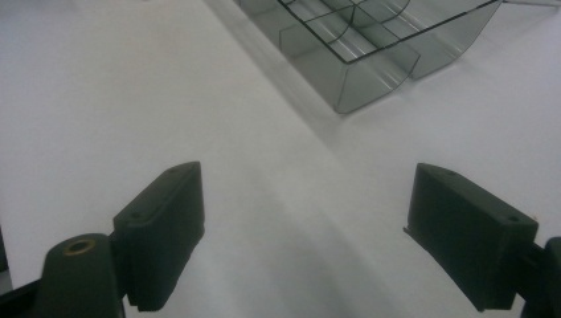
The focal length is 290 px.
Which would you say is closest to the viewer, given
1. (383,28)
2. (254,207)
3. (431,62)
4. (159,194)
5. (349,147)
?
(159,194)

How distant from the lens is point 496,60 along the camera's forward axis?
0.214m

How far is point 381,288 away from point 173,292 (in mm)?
95

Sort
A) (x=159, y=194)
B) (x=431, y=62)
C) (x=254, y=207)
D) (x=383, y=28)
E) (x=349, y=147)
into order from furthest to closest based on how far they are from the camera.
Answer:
(x=383, y=28) > (x=431, y=62) > (x=349, y=147) > (x=254, y=207) > (x=159, y=194)

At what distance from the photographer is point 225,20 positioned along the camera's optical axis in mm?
229

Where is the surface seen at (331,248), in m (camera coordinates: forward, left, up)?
(0.141, -0.025, -0.044)

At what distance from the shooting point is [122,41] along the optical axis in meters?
0.214

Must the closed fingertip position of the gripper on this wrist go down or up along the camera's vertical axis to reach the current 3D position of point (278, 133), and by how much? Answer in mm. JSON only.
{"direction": "up", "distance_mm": 22}

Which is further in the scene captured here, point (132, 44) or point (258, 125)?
point (132, 44)

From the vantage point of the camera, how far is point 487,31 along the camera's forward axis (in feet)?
0.757

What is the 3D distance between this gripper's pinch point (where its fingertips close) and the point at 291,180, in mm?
47

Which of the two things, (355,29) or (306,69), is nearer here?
(306,69)

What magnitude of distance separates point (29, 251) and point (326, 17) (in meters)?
0.241

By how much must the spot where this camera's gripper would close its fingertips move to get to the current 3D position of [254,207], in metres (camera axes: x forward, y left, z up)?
(0.039, 0.022, -0.019)

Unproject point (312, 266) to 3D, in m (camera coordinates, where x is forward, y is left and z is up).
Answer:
(0.137, -0.016, -0.051)

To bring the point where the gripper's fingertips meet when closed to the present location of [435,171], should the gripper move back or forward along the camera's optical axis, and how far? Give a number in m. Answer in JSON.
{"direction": "back", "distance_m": 0.025}

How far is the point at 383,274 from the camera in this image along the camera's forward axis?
0.136 m

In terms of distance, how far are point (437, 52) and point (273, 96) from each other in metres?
0.110

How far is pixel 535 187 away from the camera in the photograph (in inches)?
6.35

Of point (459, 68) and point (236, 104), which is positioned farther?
point (459, 68)

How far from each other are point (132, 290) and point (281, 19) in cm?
16.3

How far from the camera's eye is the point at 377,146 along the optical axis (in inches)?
6.78

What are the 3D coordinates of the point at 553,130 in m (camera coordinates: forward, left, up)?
(0.182, -0.174, 0.018)

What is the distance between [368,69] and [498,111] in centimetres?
10.3

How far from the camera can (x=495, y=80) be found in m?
0.203

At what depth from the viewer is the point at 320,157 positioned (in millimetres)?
167

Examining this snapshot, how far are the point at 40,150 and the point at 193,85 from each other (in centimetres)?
9.6
